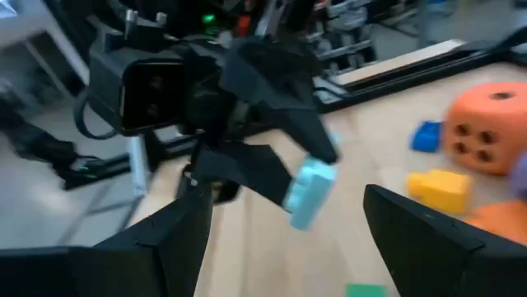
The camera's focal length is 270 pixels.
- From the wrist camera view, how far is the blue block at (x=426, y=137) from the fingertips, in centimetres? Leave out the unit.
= 33.5
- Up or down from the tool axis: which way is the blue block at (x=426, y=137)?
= down
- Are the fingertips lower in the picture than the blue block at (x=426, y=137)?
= yes
